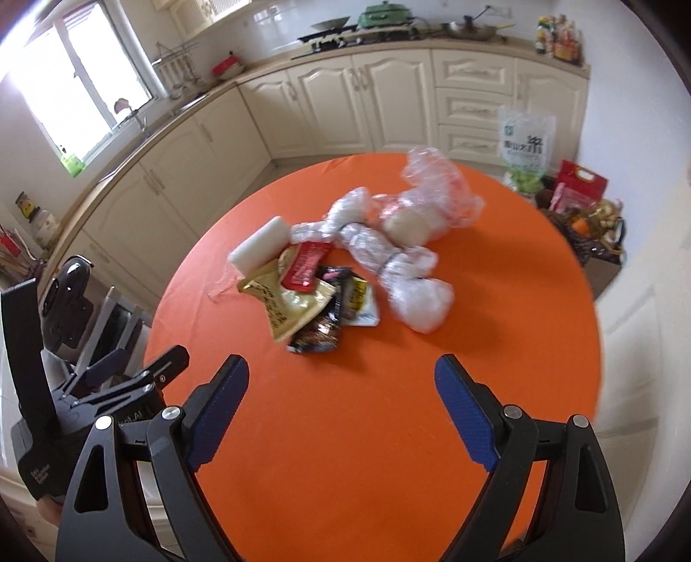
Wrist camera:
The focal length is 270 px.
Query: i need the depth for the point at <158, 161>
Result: roughly 99.5 cm
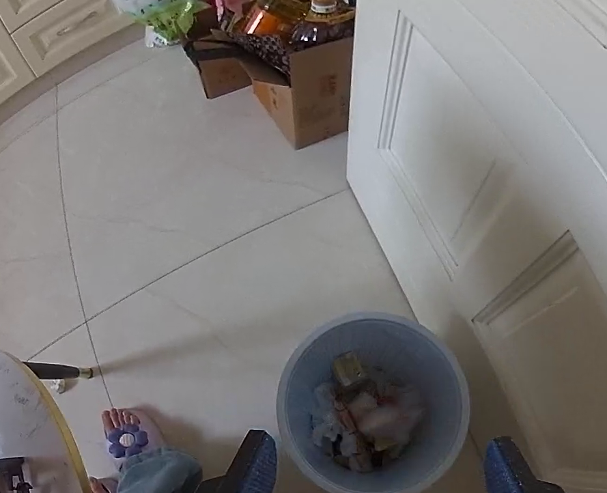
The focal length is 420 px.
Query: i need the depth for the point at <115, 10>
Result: roughly 112.3 cm
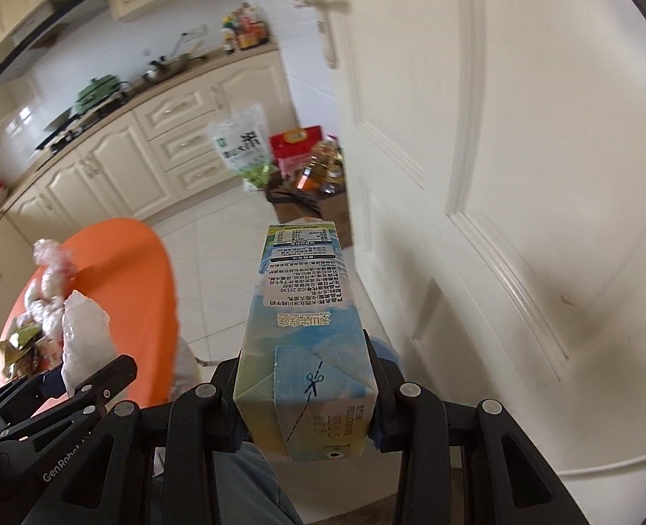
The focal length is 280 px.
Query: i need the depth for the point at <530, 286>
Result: roughly 23.6 cm
